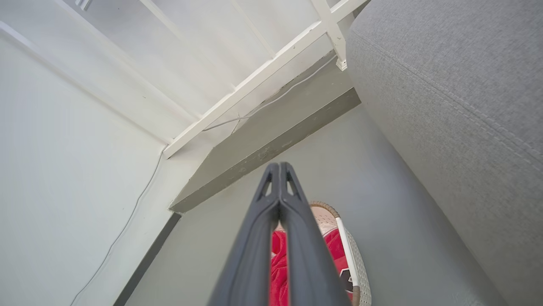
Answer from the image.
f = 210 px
How far is the surface at (x=200, y=25) located from the surface at (x=49, y=217)?
Estimated: 0.922 m.
depth from camera for the surface at (x=503, y=52)
It's 0.155 m away.
What distance separates the surface at (x=130, y=259) from the surface at (x=237, y=92)?
It comes to 0.884 m.
How far is the surface at (x=200, y=25) from me, looking through this camera?
Approximately 0.830 m.
Is the surface at (x=118, y=179) in excess of 2 m from the lens? True or false?
False.
how far away is the surface at (x=49, y=217) from the camera in this shot
Roughly 0.721 m.
Please verify whether the lens is less than 2 m from the surface at (x=130, y=259). True or false?
True.
